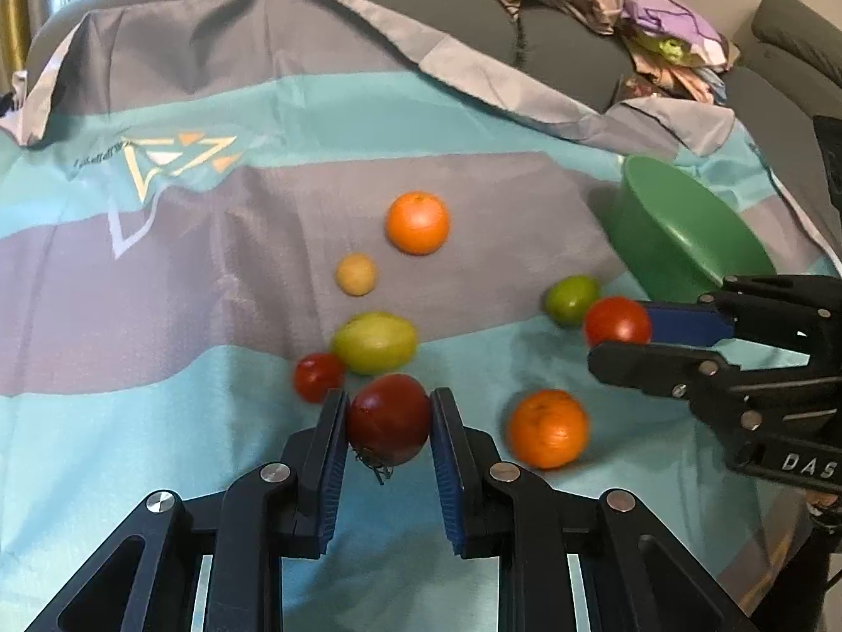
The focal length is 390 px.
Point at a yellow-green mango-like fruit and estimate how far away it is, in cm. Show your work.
Position in the image: (373, 342)
Edges: (348, 369), (403, 318)
Apparent size = √((403 − 348)² + (369 − 318)²) = 75 px
Real size ≈ 3.9 cm
Distance from the camera = focal length × real size / apparent size = 390 × 3.9 / 75 = 20.3 cm
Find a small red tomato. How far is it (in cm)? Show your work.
Position in the image: (318, 376)
Edges: (298, 394), (336, 357)
Apparent size = √((336 − 298)² + (394 − 357)²) = 53 px
Real size ≈ 2.7 cm
Distance from the camera = focal length × real size / apparent size = 390 × 2.7 / 53 = 19.9 cm
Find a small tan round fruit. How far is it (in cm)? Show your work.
Position in the image: (356, 274)
Edges: (341, 259), (372, 290)
Apparent size = √((372 − 341)² + (290 − 259)²) = 44 px
Real size ≈ 2.8 cm
Distance from the camera = focal length × real size / apparent size = 390 × 2.8 / 44 = 24.8 cm
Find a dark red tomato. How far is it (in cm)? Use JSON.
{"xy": [388, 419], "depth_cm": 10.5}
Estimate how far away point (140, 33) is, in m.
0.319
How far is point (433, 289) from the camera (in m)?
0.262
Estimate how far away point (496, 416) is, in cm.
20.5
